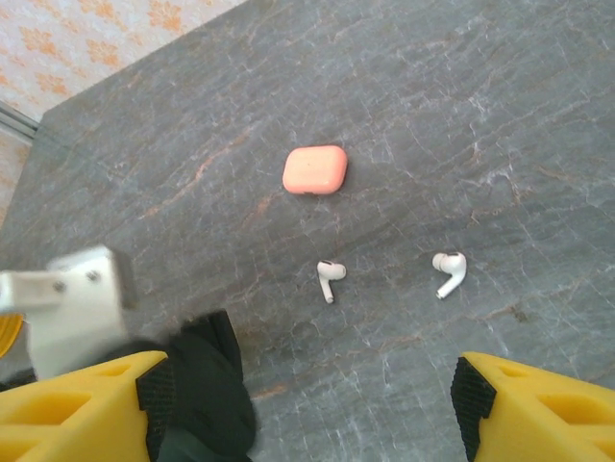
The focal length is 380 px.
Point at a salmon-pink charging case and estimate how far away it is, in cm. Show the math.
Position in the image: (314, 170)
Endpoints: (315, 146), (315, 193)
Apparent size = 193 − 146 = 47 px
True size ≈ 4.4 cm
Depth = focal length × true size / apparent size = 380 × 4.4 / 47 = 35.6 cm
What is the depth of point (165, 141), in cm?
49.4
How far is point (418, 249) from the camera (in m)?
0.281
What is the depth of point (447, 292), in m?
0.256
